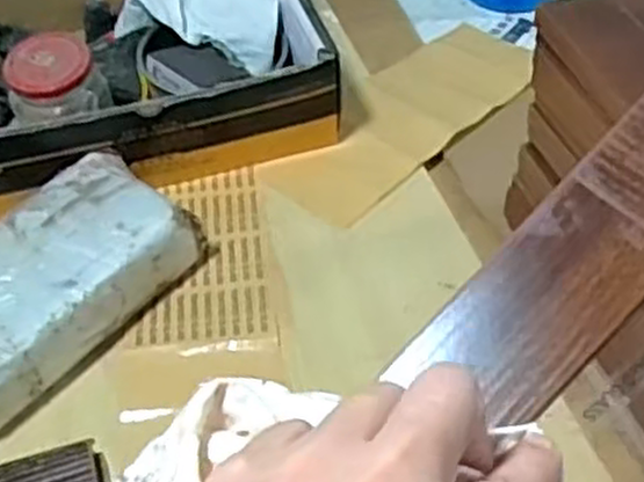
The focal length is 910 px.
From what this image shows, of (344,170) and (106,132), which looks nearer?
(106,132)

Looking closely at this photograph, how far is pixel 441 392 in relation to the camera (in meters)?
0.247

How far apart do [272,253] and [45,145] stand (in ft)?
0.611

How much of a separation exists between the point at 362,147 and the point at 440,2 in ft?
0.816

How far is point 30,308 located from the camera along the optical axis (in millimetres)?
591

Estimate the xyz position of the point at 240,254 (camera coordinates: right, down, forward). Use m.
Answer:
(-0.063, 0.011, 0.701)

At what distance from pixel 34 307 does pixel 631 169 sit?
0.411 meters

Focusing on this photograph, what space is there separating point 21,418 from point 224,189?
254 mm

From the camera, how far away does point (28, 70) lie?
26.32 inches

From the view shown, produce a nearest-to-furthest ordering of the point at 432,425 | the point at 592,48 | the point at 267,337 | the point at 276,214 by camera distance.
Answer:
the point at 432,425 < the point at 592,48 < the point at 267,337 < the point at 276,214

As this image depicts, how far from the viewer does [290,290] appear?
65.9 centimetres

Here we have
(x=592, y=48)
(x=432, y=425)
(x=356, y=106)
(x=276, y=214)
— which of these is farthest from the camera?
(x=356, y=106)

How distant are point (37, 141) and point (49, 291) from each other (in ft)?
0.427

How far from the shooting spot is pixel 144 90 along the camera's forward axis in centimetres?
76.8

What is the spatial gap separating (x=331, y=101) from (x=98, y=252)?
238mm

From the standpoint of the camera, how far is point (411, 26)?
0.901 m

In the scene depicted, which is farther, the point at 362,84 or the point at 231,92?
the point at 362,84

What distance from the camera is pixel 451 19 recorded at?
0.910 metres

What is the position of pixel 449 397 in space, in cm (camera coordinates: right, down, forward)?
(3.5, 4.3, 24.6)

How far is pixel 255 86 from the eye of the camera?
2.238 ft

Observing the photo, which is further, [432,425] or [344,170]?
[344,170]

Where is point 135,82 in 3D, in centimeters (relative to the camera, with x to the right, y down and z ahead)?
(-15.9, -13.4, 77.2)

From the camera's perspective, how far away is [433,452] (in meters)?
0.234
